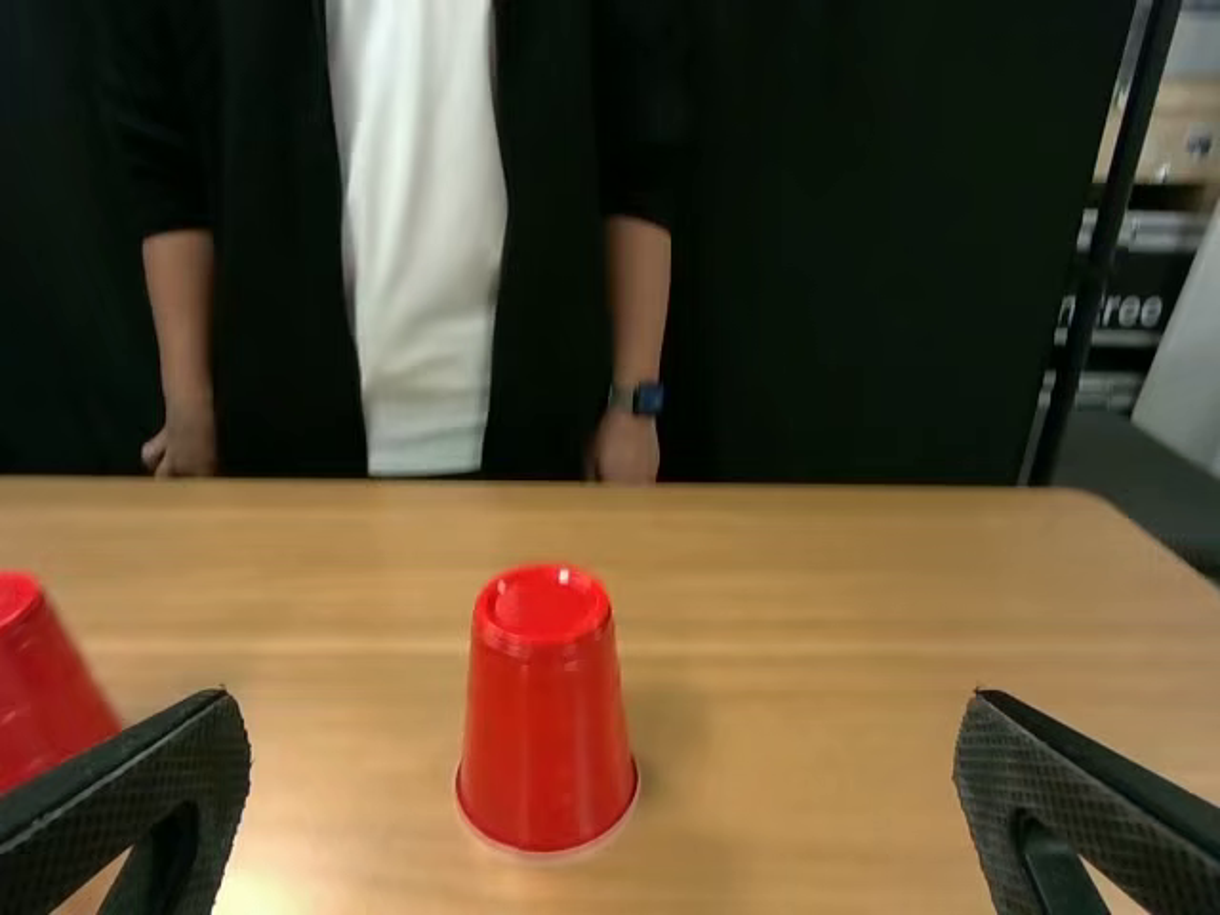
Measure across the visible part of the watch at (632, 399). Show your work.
Actual span: about 5.6 cm
Edges: (609, 399), (664, 399)
Apparent span = 664 - 609 = 55 px
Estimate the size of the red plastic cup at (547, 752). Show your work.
Actual span: about 13.1 cm
Edges: (547, 567), (547, 853)
Apparent span = 853 - 567 = 286 px
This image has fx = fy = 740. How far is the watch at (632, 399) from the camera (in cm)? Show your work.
Distance = focal length * actual span / apparent span = 740 * 5.6 / 55 = 75.3 cm
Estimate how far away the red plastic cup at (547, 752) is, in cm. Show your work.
Distance = focal length * actual span / apparent span = 740 * 13.1 / 286 = 33.9 cm
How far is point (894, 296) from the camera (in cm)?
77.6
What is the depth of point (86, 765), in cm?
7.0
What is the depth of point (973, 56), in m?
0.70
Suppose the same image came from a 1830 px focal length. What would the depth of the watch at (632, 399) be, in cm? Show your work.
Distance = focal length * actual span / apparent span = 1830 * 5.6 / 55 = 186.3 cm
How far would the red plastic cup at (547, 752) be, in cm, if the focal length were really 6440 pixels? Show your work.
Distance = focal length * actual span / apparent span = 6440 * 13.1 / 286 = 295.0 cm
